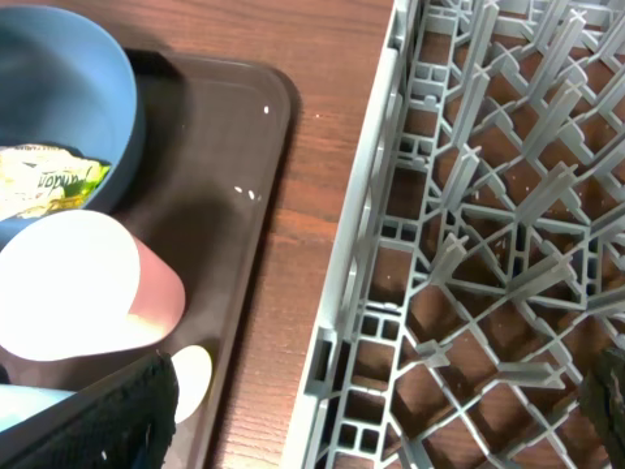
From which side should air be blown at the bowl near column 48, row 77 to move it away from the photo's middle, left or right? right
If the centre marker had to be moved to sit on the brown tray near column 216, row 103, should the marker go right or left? left
